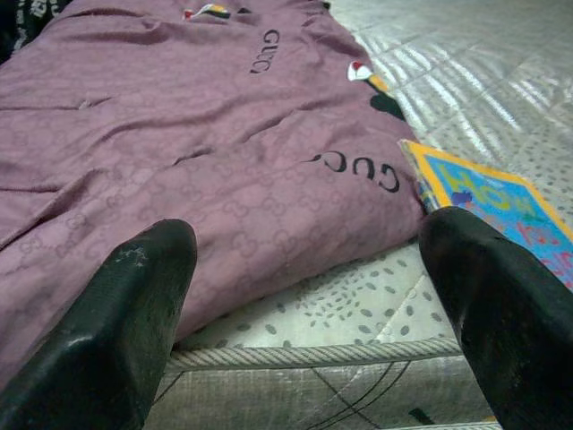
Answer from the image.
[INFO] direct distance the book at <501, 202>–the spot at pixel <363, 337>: 200mm.
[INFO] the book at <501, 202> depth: 334mm.
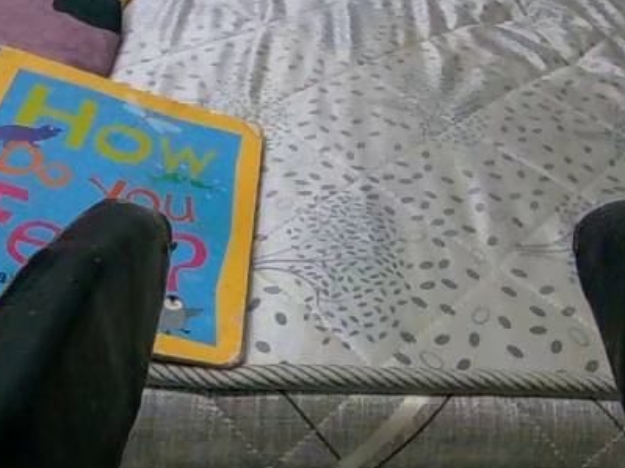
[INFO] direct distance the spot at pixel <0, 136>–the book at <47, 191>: 43mm.
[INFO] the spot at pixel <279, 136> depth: 406mm.
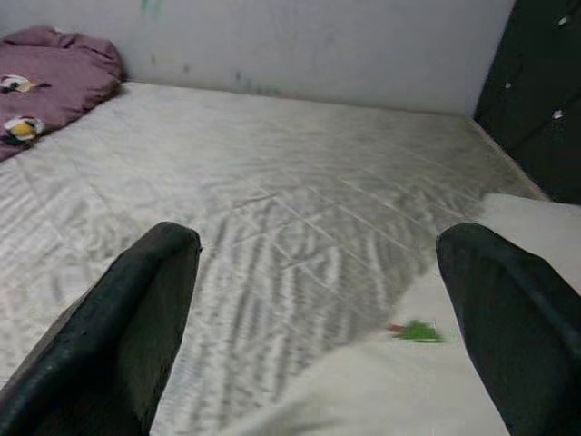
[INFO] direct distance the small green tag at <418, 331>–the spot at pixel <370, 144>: 736mm.
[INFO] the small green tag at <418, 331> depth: 348mm.
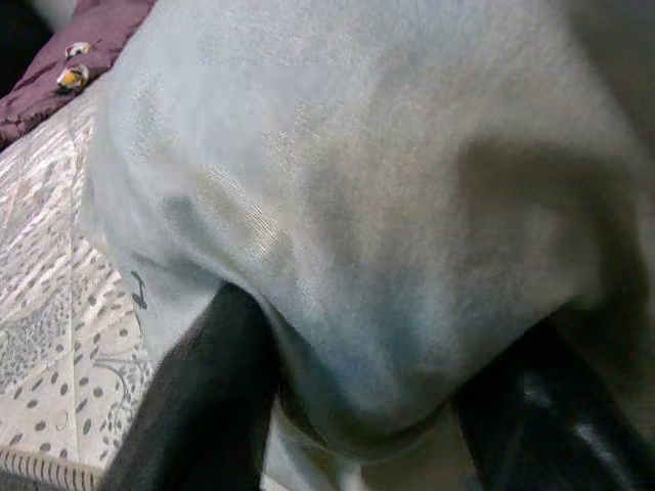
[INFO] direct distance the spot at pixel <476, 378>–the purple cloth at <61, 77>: 1284mm.
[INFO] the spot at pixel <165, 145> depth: 87mm.
